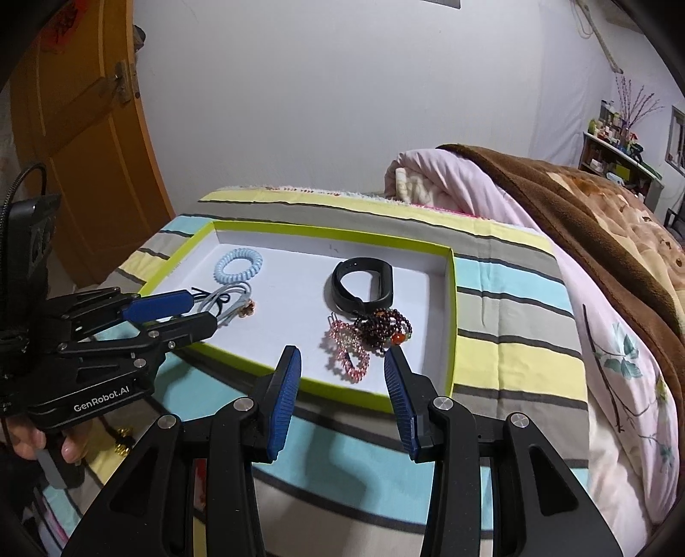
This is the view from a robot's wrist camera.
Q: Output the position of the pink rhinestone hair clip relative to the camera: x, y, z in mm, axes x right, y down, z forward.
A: [4, 38, 198]
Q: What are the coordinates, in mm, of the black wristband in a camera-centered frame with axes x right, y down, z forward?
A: [8, 14, 210]
